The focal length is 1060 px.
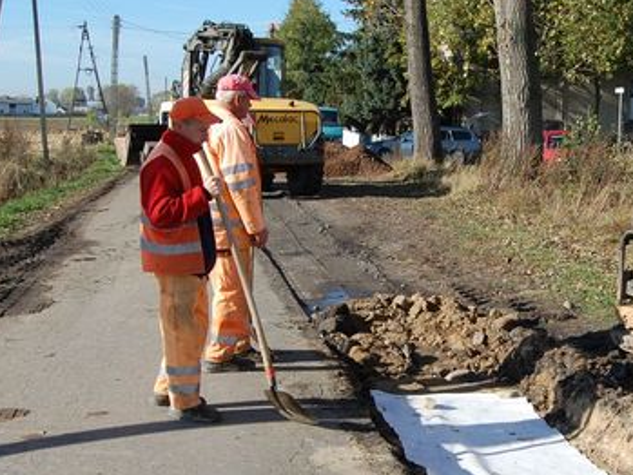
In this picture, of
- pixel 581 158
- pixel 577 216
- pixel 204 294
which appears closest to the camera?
pixel 204 294

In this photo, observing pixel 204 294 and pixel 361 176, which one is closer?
pixel 204 294

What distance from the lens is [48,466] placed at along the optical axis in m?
5.25

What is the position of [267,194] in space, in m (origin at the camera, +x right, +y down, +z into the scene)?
(-0.91, -0.80, 20.43)

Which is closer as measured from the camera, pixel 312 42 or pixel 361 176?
pixel 361 176

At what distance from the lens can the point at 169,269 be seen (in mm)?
5915

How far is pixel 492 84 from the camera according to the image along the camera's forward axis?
4205 centimetres

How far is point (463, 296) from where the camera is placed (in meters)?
9.93

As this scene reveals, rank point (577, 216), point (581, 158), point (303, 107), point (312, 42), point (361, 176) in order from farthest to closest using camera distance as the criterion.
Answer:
point (312, 42) → point (361, 176) → point (303, 107) → point (581, 158) → point (577, 216)

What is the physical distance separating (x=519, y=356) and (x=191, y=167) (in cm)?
305

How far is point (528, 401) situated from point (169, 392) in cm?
257

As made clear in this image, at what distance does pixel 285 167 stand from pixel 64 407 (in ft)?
43.2

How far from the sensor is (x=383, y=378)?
769cm

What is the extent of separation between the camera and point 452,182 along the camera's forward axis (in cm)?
1900

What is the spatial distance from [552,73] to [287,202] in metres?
23.1

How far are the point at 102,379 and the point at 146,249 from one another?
136cm

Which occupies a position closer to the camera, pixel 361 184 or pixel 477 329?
pixel 477 329

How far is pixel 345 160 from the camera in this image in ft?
87.9

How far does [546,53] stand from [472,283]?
27609 millimetres

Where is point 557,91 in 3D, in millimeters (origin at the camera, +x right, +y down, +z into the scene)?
(9855, -5977, 42842)

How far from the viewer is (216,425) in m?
5.92

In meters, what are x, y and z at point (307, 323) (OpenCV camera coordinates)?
(-0.07, 0.71, 8.70)

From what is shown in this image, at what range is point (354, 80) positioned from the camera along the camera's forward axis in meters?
43.5
